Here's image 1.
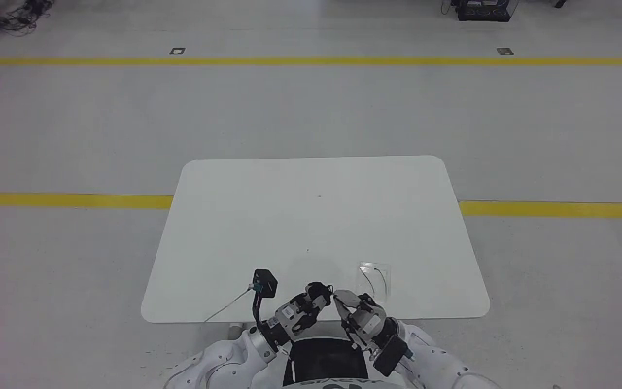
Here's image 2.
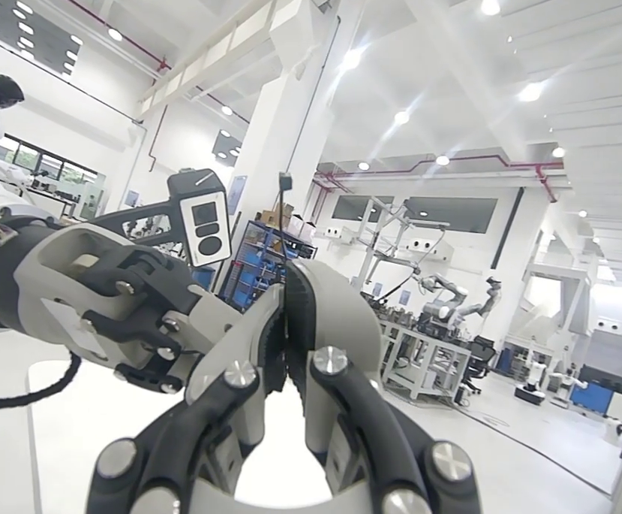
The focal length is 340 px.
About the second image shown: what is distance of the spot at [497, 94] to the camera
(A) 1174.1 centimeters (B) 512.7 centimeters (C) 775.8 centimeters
B
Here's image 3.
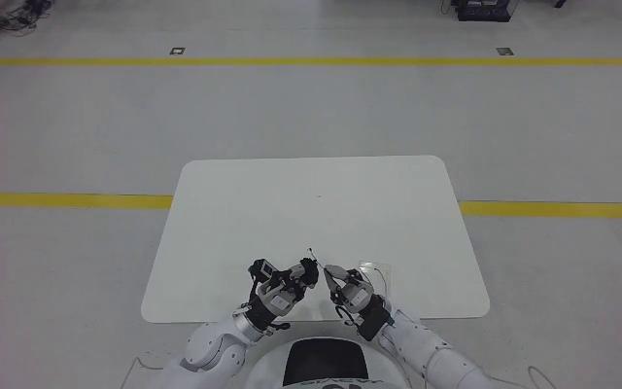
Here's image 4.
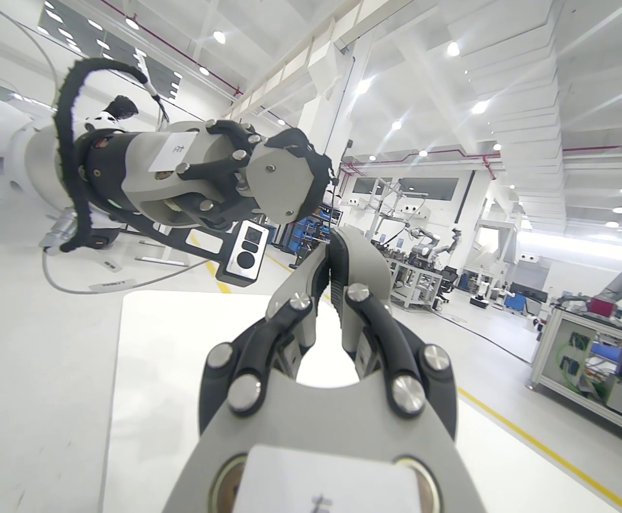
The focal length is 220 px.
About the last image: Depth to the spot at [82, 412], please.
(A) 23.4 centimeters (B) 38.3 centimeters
A
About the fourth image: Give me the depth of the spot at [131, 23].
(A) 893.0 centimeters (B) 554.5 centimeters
B
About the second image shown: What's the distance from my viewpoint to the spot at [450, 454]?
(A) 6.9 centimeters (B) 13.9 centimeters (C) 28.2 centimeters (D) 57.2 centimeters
A
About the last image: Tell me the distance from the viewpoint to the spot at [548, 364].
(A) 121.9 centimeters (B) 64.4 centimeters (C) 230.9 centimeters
C
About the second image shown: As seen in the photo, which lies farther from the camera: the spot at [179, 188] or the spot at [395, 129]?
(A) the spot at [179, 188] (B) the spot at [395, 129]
B
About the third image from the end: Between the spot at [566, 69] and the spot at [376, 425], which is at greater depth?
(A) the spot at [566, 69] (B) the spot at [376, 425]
A
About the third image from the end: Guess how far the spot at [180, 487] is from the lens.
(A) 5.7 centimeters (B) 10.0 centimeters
A
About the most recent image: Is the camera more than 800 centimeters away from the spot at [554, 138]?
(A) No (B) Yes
A
